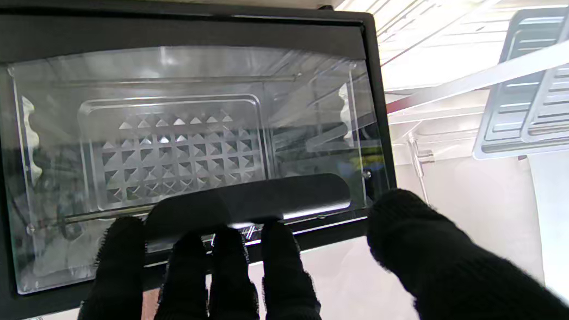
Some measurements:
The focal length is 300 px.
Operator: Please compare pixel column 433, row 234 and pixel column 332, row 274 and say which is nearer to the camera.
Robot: Pixel column 433, row 234.
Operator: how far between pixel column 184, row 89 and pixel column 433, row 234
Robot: 17.0 cm.
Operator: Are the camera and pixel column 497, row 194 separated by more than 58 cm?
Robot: Yep.
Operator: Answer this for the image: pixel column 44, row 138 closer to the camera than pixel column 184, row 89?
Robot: Yep.
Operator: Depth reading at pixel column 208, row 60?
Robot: 20.0 cm.
